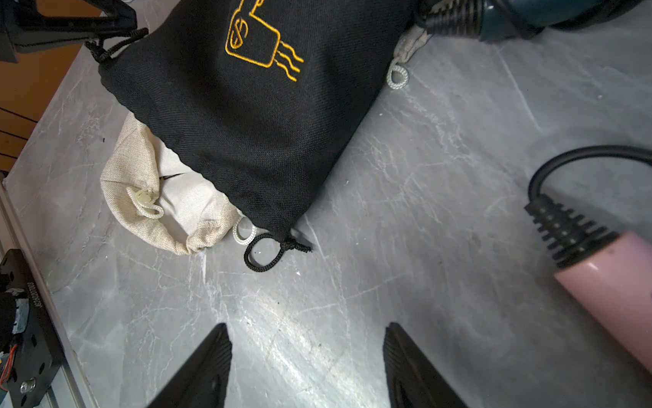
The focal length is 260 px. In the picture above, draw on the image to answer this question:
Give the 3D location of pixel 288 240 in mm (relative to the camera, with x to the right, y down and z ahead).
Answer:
(-27, 23, 181)

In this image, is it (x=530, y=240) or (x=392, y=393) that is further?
(x=530, y=240)

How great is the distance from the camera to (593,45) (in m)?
0.153

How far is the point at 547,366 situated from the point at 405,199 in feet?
0.325

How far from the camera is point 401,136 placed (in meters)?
0.180

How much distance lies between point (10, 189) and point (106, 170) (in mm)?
342

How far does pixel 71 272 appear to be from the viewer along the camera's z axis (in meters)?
0.277

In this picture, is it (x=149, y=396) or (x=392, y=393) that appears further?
(x=149, y=396)

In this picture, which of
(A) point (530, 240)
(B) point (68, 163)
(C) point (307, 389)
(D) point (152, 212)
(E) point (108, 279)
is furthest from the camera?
(B) point (68, 163)

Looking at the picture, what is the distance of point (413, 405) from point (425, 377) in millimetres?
14

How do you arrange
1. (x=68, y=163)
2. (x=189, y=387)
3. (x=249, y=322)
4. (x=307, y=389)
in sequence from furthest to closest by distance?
(x=68, y=163), (x=249, y=322), (x=307, y=389), (x=189, y=387)

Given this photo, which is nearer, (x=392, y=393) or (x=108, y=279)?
(x=392, y=393)

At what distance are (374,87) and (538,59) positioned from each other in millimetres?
97

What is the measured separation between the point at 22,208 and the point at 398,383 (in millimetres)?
548

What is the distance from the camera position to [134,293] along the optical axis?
23.5 cm

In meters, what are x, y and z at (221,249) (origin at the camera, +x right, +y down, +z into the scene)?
(-0.089, 0.035, 0.212)

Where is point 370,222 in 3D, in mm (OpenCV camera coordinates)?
(29, 11, 176)

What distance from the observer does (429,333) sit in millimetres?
153

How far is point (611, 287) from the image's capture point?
4.33 inches

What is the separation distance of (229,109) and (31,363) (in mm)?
346

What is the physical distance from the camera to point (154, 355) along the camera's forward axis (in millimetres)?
214

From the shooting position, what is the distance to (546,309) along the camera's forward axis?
0.139 metres

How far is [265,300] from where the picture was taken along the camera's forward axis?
190 millimetres
